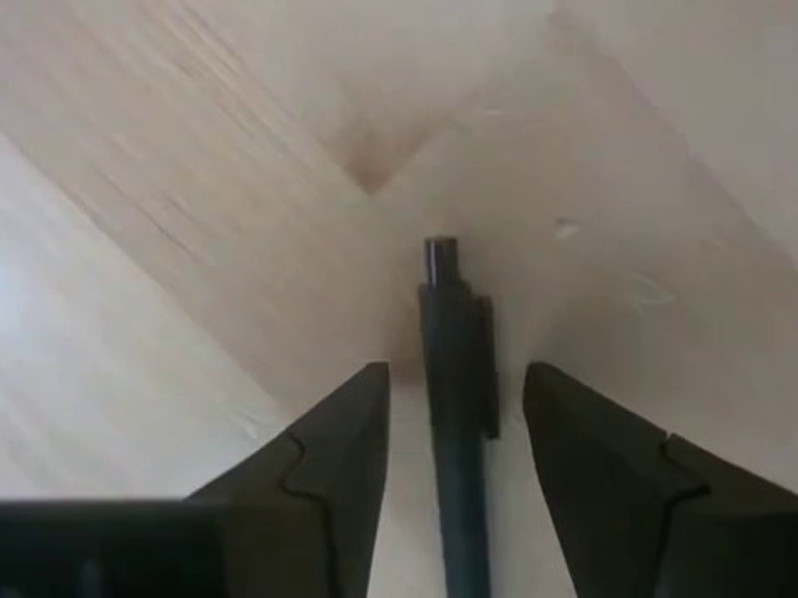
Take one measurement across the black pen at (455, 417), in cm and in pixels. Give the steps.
Actual span ≈ 1.3 cm
Opposite edges: (431, 419), (497, 414)
Span in the image = √((497 - 431)² + (419 - 414)²) = 66 px
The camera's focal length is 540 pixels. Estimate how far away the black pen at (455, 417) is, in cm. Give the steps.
Distance from the camera = focal length · actual span / span in the image = 540 · 1.3 / 66 = 10.6 cm
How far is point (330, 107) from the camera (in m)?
0.099
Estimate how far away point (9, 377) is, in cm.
12.5
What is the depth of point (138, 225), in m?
0.111
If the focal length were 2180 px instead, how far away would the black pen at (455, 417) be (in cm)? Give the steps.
Distance from the camera = focal length · actual span / span in the image = 2180 · 1.3 / 66 = 42.9 cm
